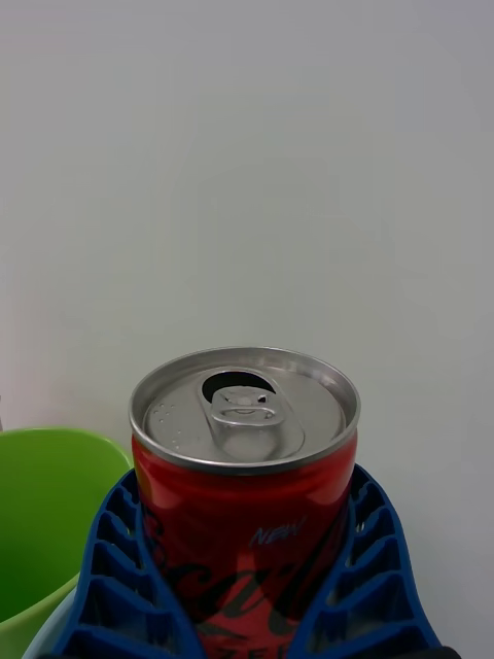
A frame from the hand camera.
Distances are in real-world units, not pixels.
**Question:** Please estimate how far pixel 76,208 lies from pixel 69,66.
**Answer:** 115 millimeters

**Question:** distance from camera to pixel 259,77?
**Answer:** 277 millimeters

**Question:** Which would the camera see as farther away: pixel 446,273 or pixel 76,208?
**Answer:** pixel 76,208

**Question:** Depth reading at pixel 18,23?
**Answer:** 342 millimeters

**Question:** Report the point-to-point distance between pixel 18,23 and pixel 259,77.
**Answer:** 231 millimeters

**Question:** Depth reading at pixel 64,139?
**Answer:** 355 millimeters

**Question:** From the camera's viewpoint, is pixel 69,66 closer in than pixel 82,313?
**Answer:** yes

